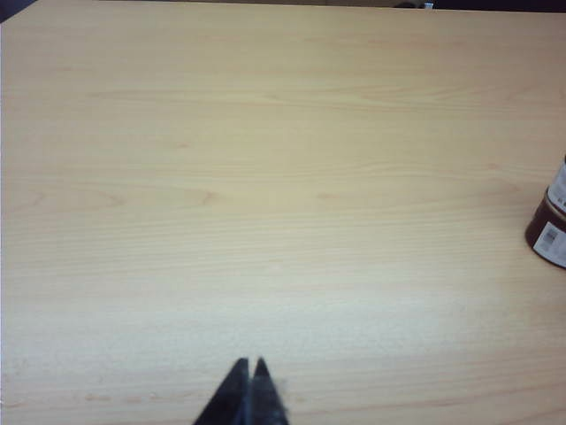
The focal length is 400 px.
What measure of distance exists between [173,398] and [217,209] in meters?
0.149

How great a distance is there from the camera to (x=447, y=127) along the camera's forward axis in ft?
1.431

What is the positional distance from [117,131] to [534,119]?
0.454m

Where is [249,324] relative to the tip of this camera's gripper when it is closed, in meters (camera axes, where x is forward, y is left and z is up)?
(0.140, 0.015, -0.027)

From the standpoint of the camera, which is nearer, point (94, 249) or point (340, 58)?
point (94, 249)

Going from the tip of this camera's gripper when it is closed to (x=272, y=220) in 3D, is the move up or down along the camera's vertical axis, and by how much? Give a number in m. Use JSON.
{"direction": "up", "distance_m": 0.033}

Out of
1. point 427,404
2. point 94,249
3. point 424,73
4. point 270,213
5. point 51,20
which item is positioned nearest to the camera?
point 427,404

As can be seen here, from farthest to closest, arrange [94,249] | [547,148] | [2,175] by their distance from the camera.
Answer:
[547,148]
[2,175]
[94,249]

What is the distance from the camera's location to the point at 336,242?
0.953 ft

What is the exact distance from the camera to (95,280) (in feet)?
0.839

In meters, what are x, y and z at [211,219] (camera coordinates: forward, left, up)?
(0.305, 0.060, -0.004)

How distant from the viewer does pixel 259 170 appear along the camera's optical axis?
358mm

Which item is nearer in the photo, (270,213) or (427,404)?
(427,404)

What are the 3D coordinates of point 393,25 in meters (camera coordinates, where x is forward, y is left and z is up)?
(0.731, -0.187, 0.341)

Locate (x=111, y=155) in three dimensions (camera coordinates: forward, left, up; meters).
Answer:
(0.368, 0.163, 0.053)

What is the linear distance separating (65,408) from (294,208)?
193mm

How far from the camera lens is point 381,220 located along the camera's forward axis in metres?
0.310

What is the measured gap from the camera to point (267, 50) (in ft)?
1.969

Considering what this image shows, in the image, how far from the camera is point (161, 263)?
0.268 meters

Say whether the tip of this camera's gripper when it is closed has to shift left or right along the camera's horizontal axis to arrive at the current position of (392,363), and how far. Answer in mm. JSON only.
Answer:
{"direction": "right", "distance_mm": 65}

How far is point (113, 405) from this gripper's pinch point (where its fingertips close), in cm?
13.9

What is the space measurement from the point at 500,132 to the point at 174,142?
340 millimetres

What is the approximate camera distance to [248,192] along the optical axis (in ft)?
1.091

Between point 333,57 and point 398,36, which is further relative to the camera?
point 398,36

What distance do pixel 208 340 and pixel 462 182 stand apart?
25.6 cm

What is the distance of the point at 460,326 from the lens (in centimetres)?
23.9

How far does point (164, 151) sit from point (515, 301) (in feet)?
1.010
